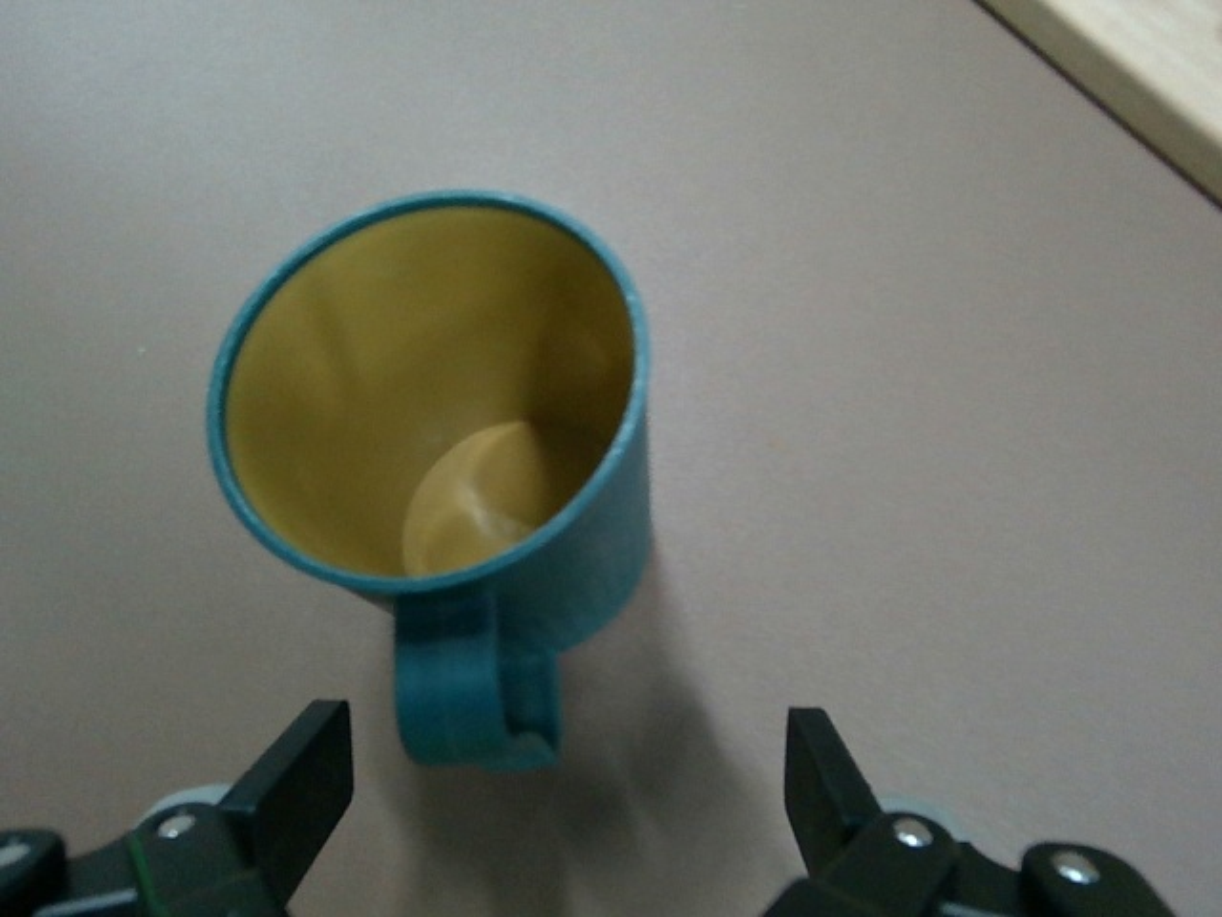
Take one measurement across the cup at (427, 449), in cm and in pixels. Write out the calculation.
True size: about 10.8 cm
Edge pixels: (425, 196), (431, 763)
Size in pixels = sqrt((431 - 425)^2 + (763 - 196)^2) = 567 px
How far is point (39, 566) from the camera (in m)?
0.226
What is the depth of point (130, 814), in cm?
19.6
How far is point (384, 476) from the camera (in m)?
0.201
